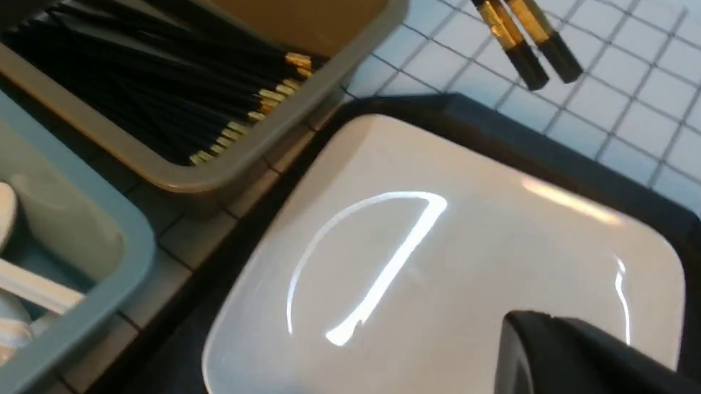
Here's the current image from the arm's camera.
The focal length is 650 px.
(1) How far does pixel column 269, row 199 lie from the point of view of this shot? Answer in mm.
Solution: 429mm
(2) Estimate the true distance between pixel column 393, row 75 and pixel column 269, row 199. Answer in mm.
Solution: 164mm
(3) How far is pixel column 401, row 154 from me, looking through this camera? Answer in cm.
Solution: 45.4cm
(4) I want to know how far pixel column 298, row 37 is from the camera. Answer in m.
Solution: 0.512m
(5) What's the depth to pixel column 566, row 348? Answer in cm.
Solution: 10.2cm
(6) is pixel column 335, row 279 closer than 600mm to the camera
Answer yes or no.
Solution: Yes
